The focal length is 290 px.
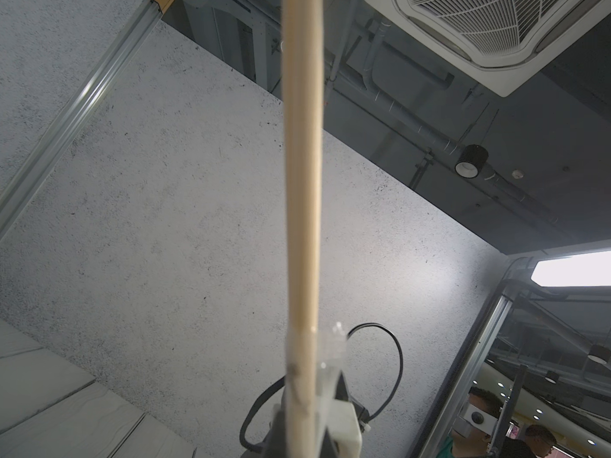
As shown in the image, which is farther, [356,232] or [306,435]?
[356,232]

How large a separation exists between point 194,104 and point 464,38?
4.005ft

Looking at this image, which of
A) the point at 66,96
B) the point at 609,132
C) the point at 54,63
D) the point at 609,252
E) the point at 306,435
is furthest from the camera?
the point at 609,132

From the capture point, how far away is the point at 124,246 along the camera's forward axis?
620mm

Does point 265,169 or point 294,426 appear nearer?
point 294,426

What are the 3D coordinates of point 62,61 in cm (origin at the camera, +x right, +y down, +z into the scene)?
(-47.1, -30.0, 56.1)

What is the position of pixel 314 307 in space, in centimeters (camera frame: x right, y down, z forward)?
(0.2, 1.8, 7.0)

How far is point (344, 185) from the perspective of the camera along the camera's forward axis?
69.7 cm

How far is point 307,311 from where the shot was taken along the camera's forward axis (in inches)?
2.70

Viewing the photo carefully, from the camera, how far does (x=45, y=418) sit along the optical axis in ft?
1.741

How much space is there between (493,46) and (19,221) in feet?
5.485

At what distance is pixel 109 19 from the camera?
0.606 meters

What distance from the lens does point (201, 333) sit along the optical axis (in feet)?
2.009

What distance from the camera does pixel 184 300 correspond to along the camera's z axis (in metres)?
0.618

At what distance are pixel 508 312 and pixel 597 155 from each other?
78.80 inches

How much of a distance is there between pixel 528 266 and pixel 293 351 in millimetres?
772

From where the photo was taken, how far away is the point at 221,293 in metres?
0.629

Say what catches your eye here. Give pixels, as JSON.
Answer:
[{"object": "packaging", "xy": [331, 351]}]
